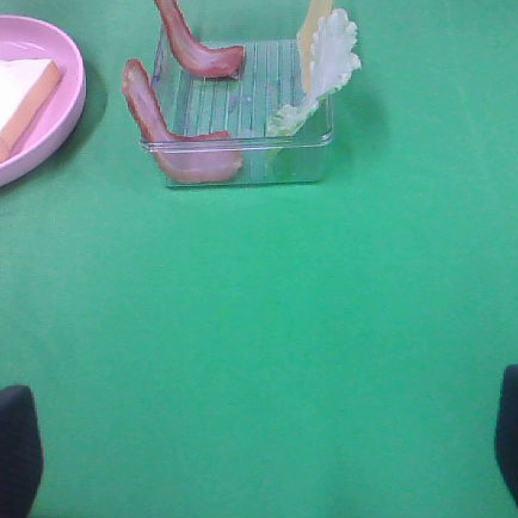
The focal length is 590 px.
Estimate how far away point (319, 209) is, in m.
0.420
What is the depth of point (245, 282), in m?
0.390
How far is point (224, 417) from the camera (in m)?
0.340
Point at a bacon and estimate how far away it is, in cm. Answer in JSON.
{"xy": [205, 62], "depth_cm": 50.5}
